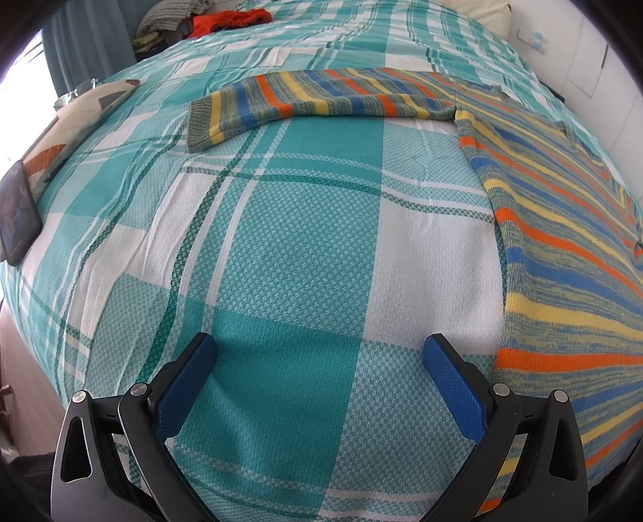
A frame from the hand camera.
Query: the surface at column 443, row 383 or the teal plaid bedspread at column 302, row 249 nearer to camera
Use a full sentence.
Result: In the depth comparison of the surface at column 443, row 383 and the teal plaid bedspread at column 302, row 249, the closer one is the surface at column 443, row 383.
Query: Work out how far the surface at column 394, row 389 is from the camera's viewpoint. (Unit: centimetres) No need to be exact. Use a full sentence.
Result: The camera is separated from the surface at column 394, row 389 by 8 cm.
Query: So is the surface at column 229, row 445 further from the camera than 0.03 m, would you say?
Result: Yes.
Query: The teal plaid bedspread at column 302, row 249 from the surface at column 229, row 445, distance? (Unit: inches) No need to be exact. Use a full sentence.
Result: The segment joining the teal plaid bedspread at column 302, row 249 and the surface at column 229, row 445 has a length of 4 in.
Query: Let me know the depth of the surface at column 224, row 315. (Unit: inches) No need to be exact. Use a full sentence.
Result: In camera coordinates, the surface at column 224, row 315 has a depth of 4 in.
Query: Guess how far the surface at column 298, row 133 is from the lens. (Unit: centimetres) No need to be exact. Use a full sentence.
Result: The distance from the camera to the surface at column 298, row 133 is 16 cm.
